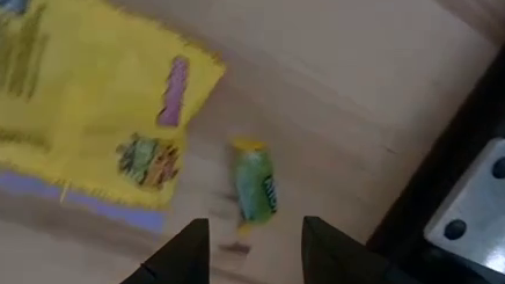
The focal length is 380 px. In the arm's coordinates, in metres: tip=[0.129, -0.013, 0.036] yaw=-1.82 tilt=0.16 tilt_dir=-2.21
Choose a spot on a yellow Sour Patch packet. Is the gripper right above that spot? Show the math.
Yellow Sour Patch packet: at (90, 82)
Spot straight below the gripper: (220, 164)
Gap right in the picture ~ -0.045 m
Gap up in the picture ~ 0.036 m
Picture right, in the arm's axes = (cos(yaw), sin(yaw)) = (cos(-1.82), sin(-1.82)) = (-0.247, -0.969)
Picture up, in the arm's axes = (-sin(yaw), cos(yaw)) = (0.969, -0.247)
Move = gap right * picture right + gap up * picture up = -0.045 * (-0.247, -0.969) + 0.036 * (0.969, -0.247) = (0.046, 0.035) m
Goal = tip + move = (0.129, -0.013) + (0.046, 0.035) = (0.175, 0.022) m
Length of the move = sqrt(0.046**2 + 0.035**2) = 0.058 m
Lined up (within 0.02 m)? 0.058 >= 0.02, so no
